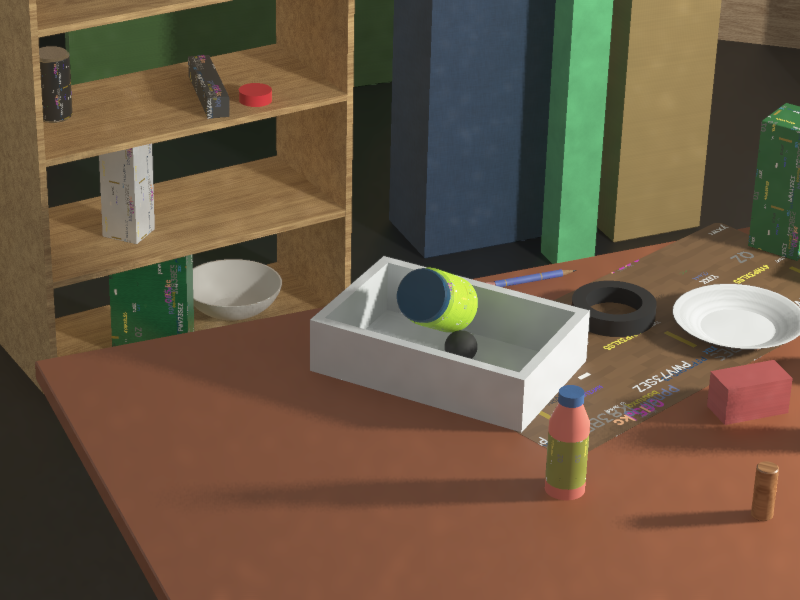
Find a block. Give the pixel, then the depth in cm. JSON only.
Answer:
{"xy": [749, 392], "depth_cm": 276.3}

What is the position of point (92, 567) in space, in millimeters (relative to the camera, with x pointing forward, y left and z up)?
(3613, 499, -434)

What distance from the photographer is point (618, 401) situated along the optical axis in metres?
2.82

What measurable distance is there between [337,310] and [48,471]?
45.62 inches

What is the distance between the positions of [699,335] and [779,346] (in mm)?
109

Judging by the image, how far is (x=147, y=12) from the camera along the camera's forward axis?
3.79m

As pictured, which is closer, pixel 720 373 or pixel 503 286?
pixel 720 373

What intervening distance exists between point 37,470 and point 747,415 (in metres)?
1.52

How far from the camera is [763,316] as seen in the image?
9.875 feet

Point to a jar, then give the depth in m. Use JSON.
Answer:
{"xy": [437, 299], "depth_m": 2.794}

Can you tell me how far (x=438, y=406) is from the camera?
9.159 feet

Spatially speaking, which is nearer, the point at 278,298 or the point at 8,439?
the point at 8,439

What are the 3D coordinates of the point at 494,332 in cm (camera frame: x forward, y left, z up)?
(293.6, -12.5, -4.3)

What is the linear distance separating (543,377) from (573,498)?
0.20m

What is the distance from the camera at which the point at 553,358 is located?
2.79 m

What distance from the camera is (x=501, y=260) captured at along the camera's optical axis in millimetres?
4578

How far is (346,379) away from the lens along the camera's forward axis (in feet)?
9.33

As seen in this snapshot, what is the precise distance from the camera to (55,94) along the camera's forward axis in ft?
12.86

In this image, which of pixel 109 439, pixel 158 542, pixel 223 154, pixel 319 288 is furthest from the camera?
pixel 223 154
